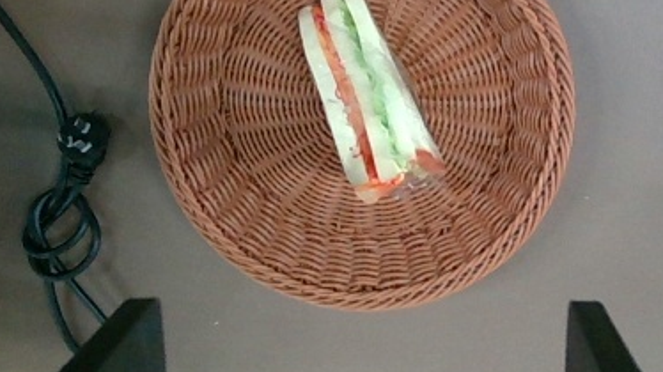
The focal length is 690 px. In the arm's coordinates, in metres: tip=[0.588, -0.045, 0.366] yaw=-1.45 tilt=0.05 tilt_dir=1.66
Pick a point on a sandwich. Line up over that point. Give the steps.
Sandwich: pixel (383, 142)
Spot straight below the gripper: (427, 82)
Error right in the image ≈ -0.023 m
Error up in the image ≈ -0.022 m
Image right, in the arm's axes = (cos(yaw), sin(yaw)) = (cos(-1.45), sin(-1.45)) = (0.121, -0.993)
Image up, in the arm's axes = (-sin(yaw), cos(yaw)) = (0.993, 0.121)
Move = error right · image right + error up · image up = -0.023 · (0.121, -0.993) + (-0.022) · (0.993, 0.121) = (-0.025, 0.020) m
Goal = tip + move = (0.588, -0.045) + (-0.025, 0.020) = (0.563, -0.025) m
Distance to move = √((-0.025)² + 0.020²) = 0.032 m
Already lined up (within 0.02 m)? 0.032 ≥ 0.02, so no
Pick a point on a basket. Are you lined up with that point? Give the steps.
Basket: pixel (245, 147)
Spot straight below the gripper: (427, 82)
Error right in the image ≈ -0.139 m
Error up in the image ≈ -0.049 m
Image right, in the arm's axes = (cos(yaw), sin(yaw)) = (cos(-1.45), sin(-1.45)) = (0.121, -0.993)
Image up, in the arm's axes = (-sin(yaw), cos(yaw)) = (0.993, 0.121)
Move = error right · image right + error up · image up = -0.139 · (0.121, -0.993) + (-0.049) · (0.993, 0.121) = (-0.065, 0.132) m
Goal = tip + move = (0.588, -0.045) + (-0.065, 0.132) = (0.523, 0.087) m
Distance to move = √((-0.065)² + 0.132²) = 0.147 m
Lined up (within 0.02 m)? 0.147 ≥ 0.02, so no
